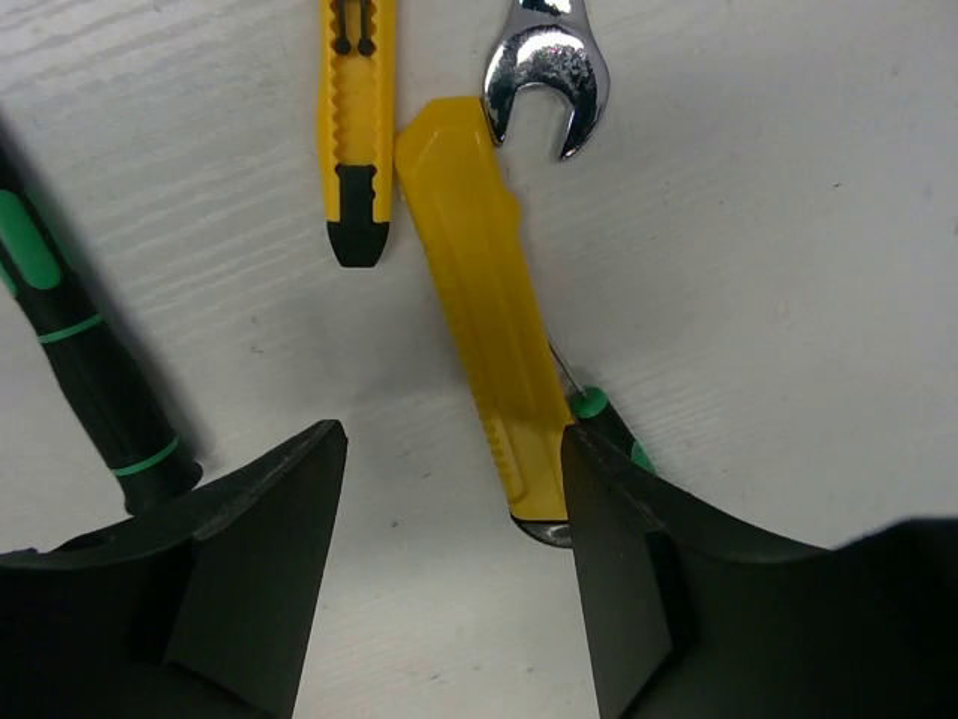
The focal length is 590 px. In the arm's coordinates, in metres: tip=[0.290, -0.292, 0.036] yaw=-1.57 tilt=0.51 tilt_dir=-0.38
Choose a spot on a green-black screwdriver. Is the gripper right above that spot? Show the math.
Green-black screwdriver: at (83, 352)
Where the gripper would land: (443, 411)
Gap right in the picture ≈ -0.082 m
Gap up in the picture ≈ 0.026 m
Picture right, in the arm's axes = (cos(yaw), sin(yaw)) = (cos(-1.57), sin(-1.57)) = (0.001, -1.000)
Picture up, in the arm's axes = (-sin(yaw), cos(yaw)) = (1.000, 0.001)
Move = gap right × picture right + gap up × picture up = -0.082 × (0.001, -1.000) + 0.026 × (1.000, 0.001) = (0.026, 0.082) m
Target = tip + move = (0.290, -0.292) + (0.026, 0.082) = (0.316, -0.210) m
Distance to move = √(0.026² + 0.082²) = 0.086 m
Lined up (within 0.02 m)? 0.086 ≥ 0.02, so no
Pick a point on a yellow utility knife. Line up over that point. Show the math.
Yellow utility knife: at (479, 345)
Where the gripper would land: (443, 411)
Gap right in the picture ≈ 0.008 m
Gap up in the picture ≈ 0.023 m
Picture right, in the arm's axes = (cos(yaw), sin(yaw)) = (cos(-1.57), sin(-1.57)) = (0.001, -1.000)
Picture up, in the arm's axes = (-sin(yaw), cos(yaw)) = (1.000, 0.001)
Move = gap right × picture right + gap up × picture up = 0.008 × (0.001, -1.000) + 0.023 × (1.000, 0.001) = (0.023, -0.008) m
Target = tip + move = (0.290, -0.292) + (0.023, -0.008) = (0.313, -0.300) m
Distance to move = √(0.023² + (-0.008)²) = 0.024 m
Already lined up (within 0.02 m)? 0.024 ≥ 0.02, so no
